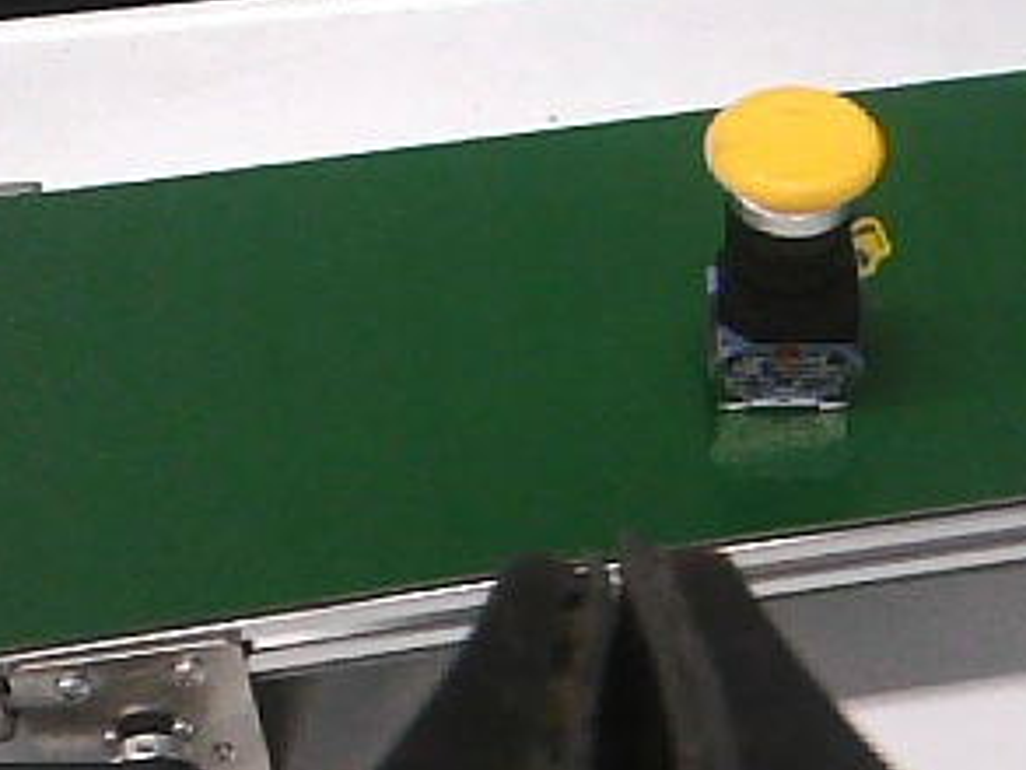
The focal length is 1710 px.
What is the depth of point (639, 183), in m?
0.468
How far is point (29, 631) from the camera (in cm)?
37.1
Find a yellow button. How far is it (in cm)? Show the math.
Location: (786, 148)
Edges: (709, 150), (884, 150)
Size in the image = 884 - 709 = 175 px
Actual size ≈ 3.8 cm
Distance = focal length × actual size / size in the image = 1710 × 3.8 / 175 = 37.1 cm
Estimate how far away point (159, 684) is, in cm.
37.7
